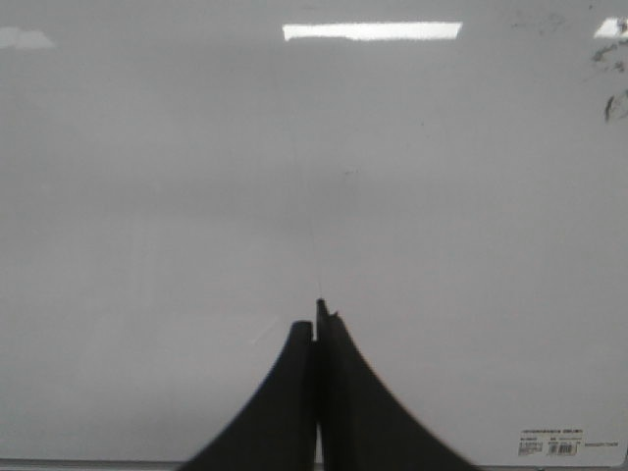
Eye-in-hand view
Estimate the straight-line distance from the gripper tips to the small printed sticker at (554, 442). It measures 35.2 cm.
